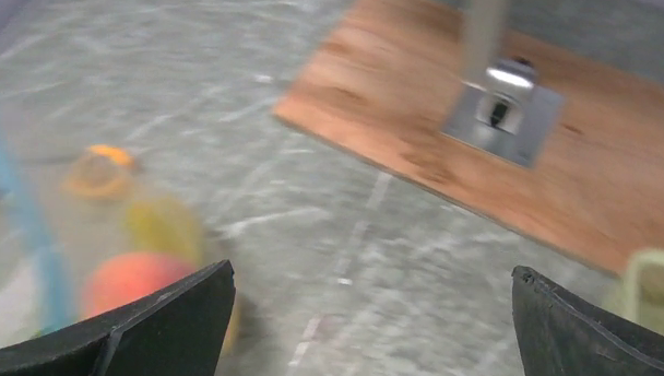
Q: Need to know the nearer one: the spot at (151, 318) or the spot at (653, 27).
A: the spot at (151, 318)
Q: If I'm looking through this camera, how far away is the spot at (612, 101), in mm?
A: 469 millimeters
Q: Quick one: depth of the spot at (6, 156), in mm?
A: 559 millimeters
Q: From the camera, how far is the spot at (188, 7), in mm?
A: 630 millimeters
